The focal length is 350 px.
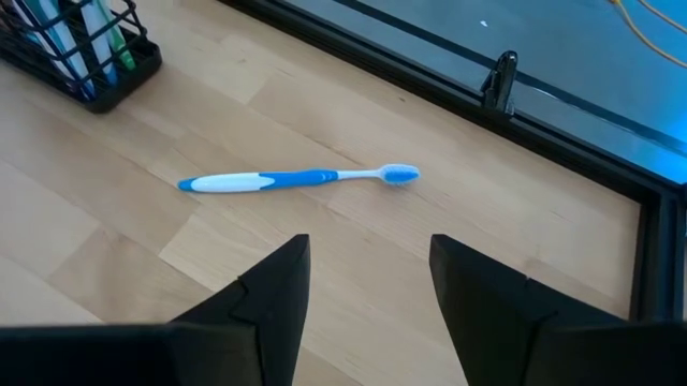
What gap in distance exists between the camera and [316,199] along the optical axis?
267 millimetres

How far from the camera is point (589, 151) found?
11.84 inches

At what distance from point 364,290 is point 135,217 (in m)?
0.17

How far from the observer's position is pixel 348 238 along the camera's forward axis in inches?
10.01

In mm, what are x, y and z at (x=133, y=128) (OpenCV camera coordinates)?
(-168, -50, 278)

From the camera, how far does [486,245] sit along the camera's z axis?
0.26m

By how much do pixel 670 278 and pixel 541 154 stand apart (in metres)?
0.13

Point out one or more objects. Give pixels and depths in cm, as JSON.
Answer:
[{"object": "blue toothbrush", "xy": [294, 179], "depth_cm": 26.4}]

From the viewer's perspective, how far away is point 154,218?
24.5cm

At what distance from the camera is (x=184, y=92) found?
30.1 cm

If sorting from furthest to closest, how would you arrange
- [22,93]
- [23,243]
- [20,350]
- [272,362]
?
[22,93] > [23,243] > [272,362] > [20,350]

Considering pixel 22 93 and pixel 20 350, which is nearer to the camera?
pixel 20 350

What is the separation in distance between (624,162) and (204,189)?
348mm

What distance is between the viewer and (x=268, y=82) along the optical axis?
316 mm

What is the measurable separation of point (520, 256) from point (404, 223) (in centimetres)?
9.1

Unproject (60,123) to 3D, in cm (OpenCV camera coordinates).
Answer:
(-22.3, -5.3, 27.3)

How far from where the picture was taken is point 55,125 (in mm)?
271

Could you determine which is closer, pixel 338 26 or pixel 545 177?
pixel 545 177
